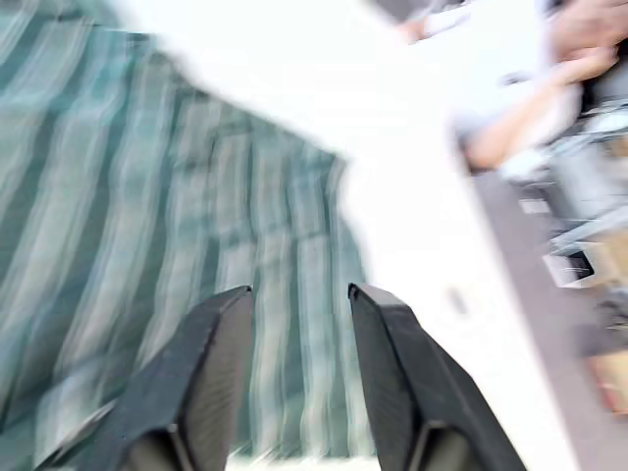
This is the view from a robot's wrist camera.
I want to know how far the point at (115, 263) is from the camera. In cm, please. approximately 16.9cm
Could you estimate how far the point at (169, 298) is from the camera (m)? approximately 0.176m
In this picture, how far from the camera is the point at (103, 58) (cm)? approximately 22.2cm
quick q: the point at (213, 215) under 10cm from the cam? no
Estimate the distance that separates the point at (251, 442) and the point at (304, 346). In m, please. approximately 0.063m
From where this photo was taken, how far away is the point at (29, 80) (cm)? approximately 18.6cm
